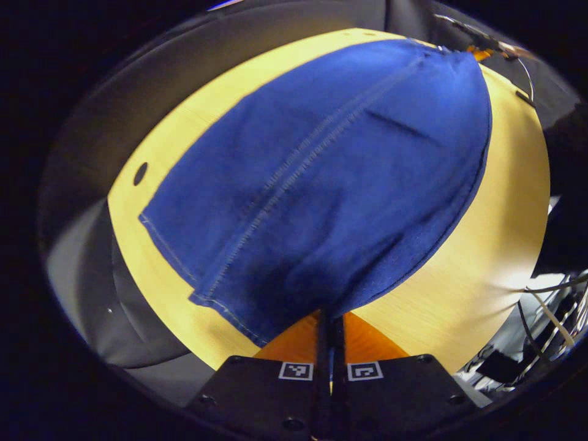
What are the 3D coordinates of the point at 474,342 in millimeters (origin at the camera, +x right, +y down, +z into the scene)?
(197, 165, 107)

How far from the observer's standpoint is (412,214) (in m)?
0.15

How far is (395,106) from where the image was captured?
17.1 centimetres

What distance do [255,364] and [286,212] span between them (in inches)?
5.48

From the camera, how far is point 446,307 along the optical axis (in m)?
0.13

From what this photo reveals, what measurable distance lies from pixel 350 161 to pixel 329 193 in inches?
1.62

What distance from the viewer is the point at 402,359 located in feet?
0.19

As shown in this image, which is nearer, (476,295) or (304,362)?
(304,362)

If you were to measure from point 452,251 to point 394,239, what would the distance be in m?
0.07

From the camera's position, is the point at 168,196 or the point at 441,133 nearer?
the point at 441,133

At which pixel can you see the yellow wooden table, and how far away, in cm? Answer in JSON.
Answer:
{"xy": [479, 258], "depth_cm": 13.0}

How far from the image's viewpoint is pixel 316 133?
0.598ft

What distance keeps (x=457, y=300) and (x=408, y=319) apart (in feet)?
0.19

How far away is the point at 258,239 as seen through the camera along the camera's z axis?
18.1 centimetres

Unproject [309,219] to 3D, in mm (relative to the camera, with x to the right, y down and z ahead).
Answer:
(13, -1, 172)

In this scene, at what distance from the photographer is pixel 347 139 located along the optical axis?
0.570 feet

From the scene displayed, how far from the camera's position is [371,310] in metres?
0.15
